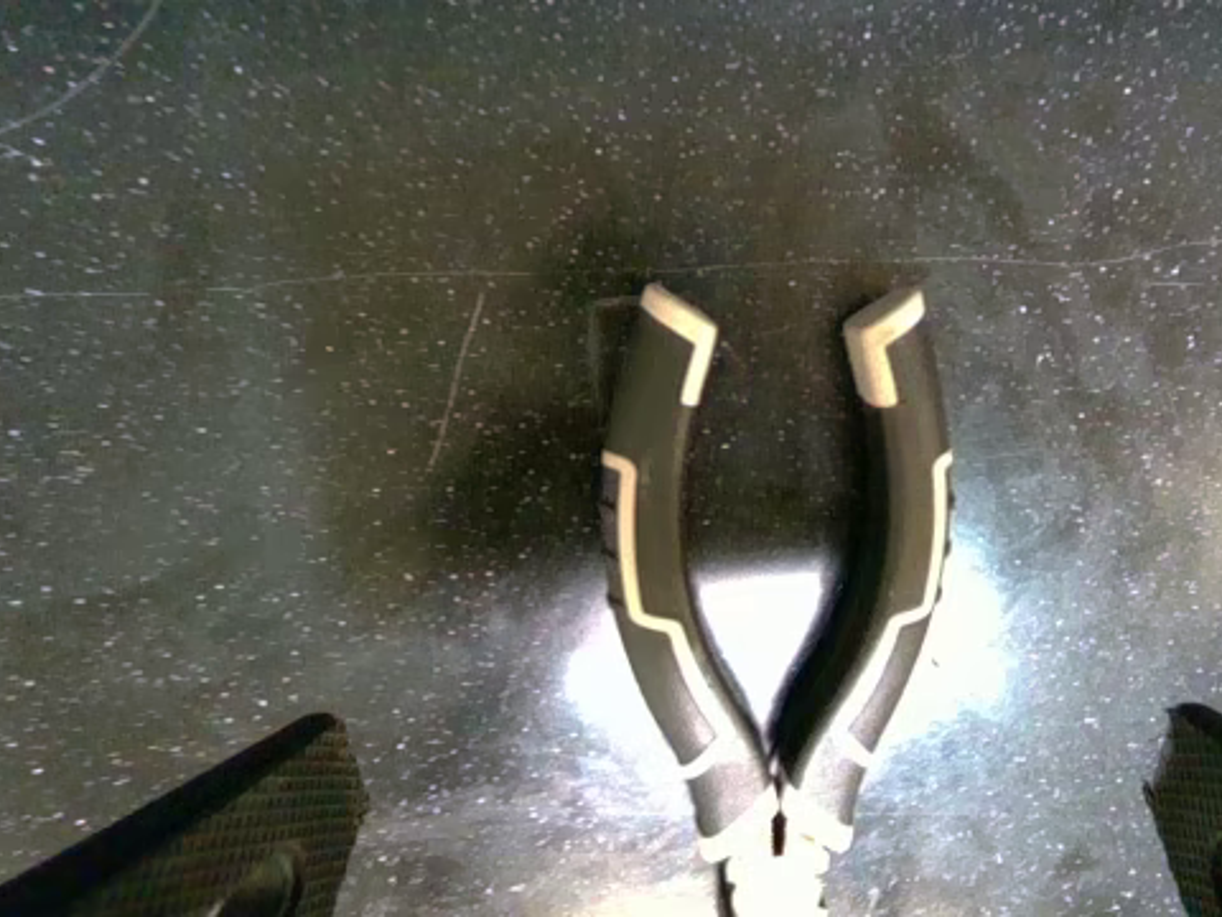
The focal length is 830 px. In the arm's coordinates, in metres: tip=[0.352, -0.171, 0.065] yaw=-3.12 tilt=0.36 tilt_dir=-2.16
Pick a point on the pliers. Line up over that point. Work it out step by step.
Pliers: pixel (668, 627)
Spot straight below the gripper: (705, 644)
Offset right in the image ≈ -0.006 m
Offset up in the image ≈ 0.004 m
Image right, in the arm's axes = (cos(yaw), sin(yaw)) = (cos(-3.12), sin(-3.12)) = (-1.000, -0.022)
Image up, in the arm's axes = (-sin(yaw), cos(yaw)) = (0.022, -1.000)
Move = offset right * image right + offset up * image up = -0.006 * (-1.000, -0.022) + 0.004 * (0.022, -1.000) = (0.006, -0.004) m
Goal = tip + move = (0.352, -0.171) + (0.006, -0.004) = (0.358, -0.175) m
Distance to move = sqrt(0.006^2 + (-0.004)^2) = 0.007 m
Lined up already (within 0.02 m)? 0.007 < 0.02, so yes
